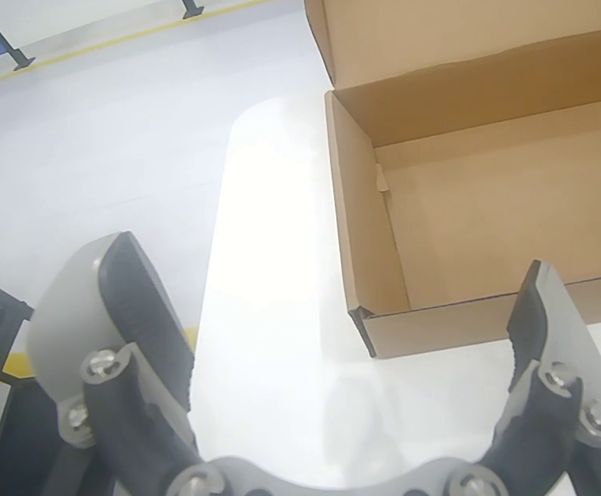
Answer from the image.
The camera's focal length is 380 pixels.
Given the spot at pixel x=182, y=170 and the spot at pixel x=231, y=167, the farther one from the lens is the spot at pixel x=182, y=170.
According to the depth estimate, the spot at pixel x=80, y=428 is 8.0 cm from the camera.
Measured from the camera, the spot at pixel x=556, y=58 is 29.0 cm away.
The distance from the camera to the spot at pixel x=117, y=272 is 10.0 cm.
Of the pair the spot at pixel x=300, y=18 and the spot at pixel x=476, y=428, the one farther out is the spot at pixel x=300, y=18.
